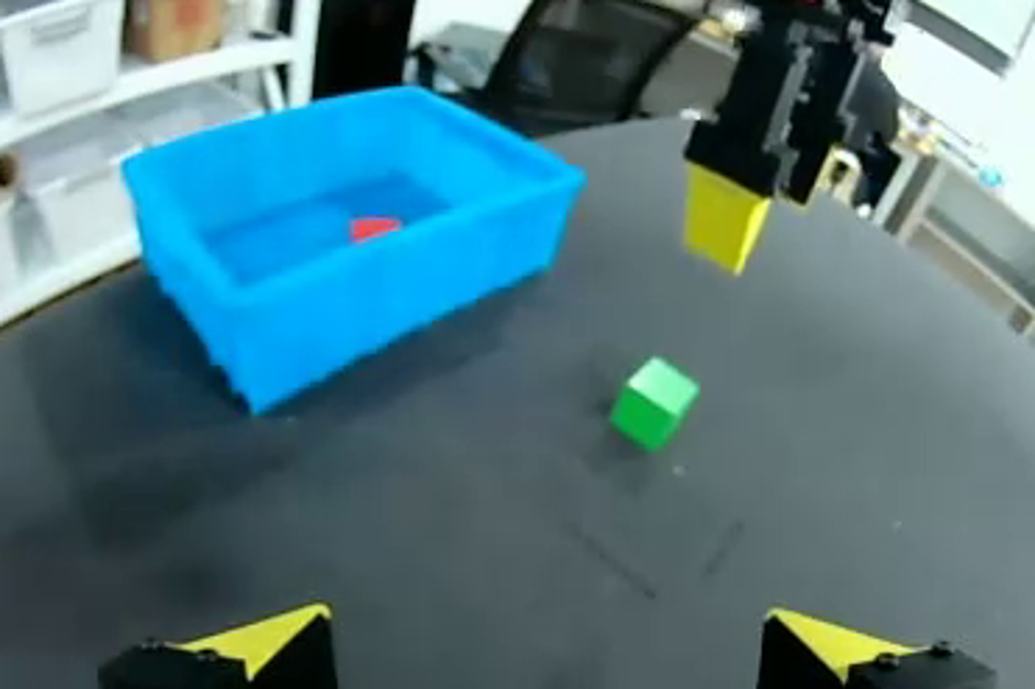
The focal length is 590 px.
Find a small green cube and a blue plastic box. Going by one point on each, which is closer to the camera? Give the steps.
Small green cube: pixel (662, 394), depth ~ 28.5 cm
Blue plastic box: pixel (252, 205), depth ~ 33.6 cm
Comparison: 28.5 < 33.6
Closer: small green cube
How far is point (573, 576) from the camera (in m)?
0.24
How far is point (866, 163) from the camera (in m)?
1.88
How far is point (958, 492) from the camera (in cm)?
34.5
